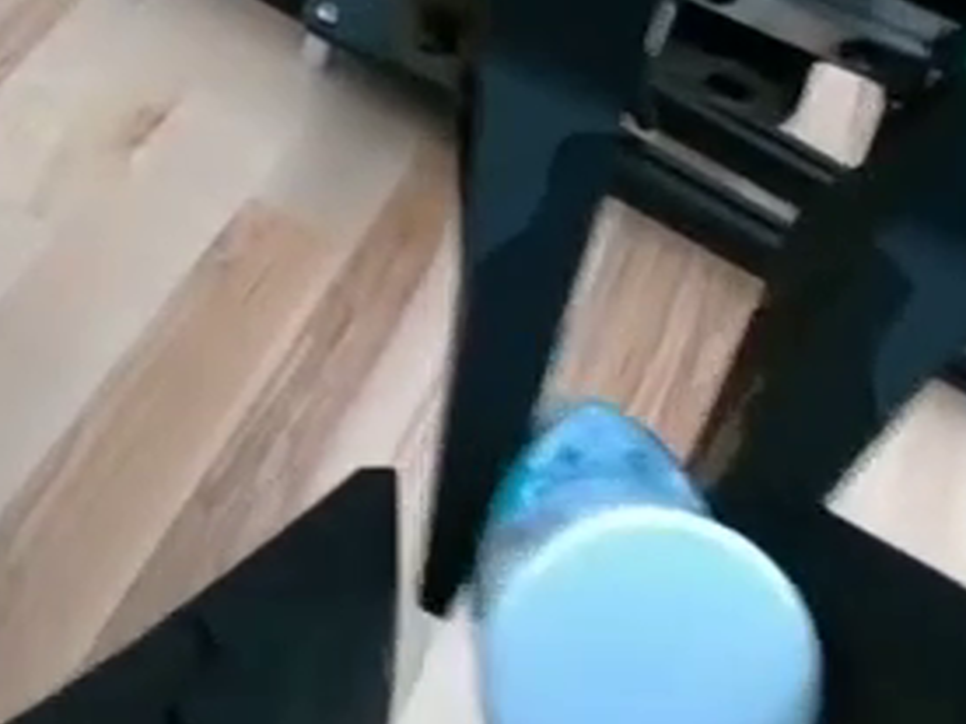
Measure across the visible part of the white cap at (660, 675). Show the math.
Actual span ≈ 2.2 cm
Opposite edges: (481, 675), (820, 675)
Span in pixels = 820 − 481 = 339 px
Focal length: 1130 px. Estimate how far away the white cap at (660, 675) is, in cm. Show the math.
Distance = focal length × actual span ÷ span in pixels = 1130 × 2.2 ÷ 339 = 7.3 cm
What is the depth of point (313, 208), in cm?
43.0
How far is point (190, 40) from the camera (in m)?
0.458
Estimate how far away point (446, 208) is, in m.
0.452
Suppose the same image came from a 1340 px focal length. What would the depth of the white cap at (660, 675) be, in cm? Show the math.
Distance = focal length × actual span ÷ span in pixels = 1340 × 2.2 ÷ 339 = 8.7 cm
